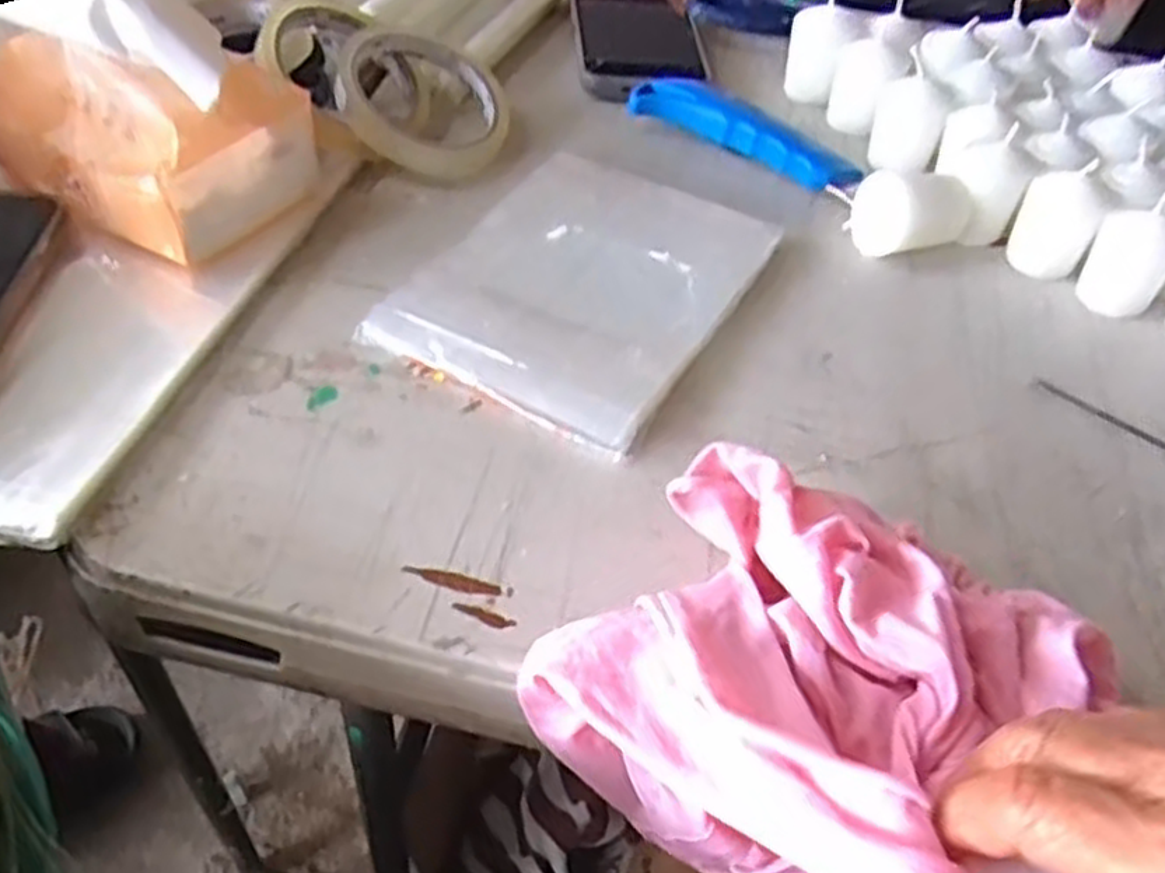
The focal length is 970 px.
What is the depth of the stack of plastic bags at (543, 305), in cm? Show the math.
Edges: (358, 337), (779, 232)
True span ~ 20.2 cm
Apparent span = sqrt((779 - 358)**2 + (337 - 232)**2) = 434 px
Depth = focal length * true span / apparent span = 970 * 20.2 / 434 = 45.1 cm
